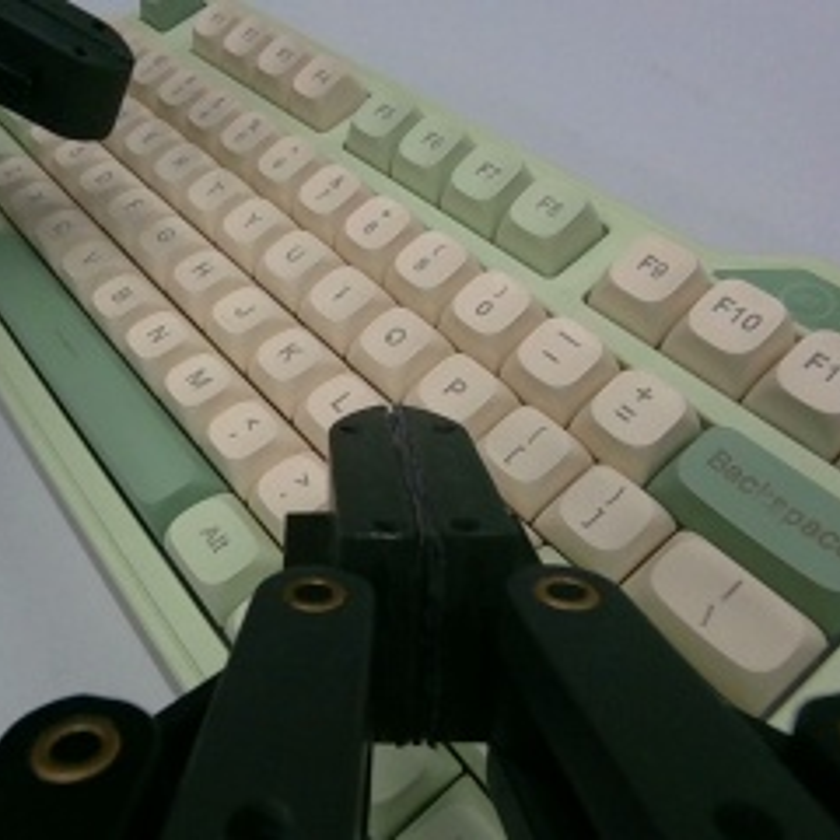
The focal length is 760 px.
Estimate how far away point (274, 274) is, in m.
0.181
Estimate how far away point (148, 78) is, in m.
0.239
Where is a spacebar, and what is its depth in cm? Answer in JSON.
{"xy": [162, 474], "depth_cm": 15.6}
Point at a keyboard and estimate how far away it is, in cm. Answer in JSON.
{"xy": [257, 271], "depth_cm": 18.7}
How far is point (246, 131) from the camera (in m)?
0.210
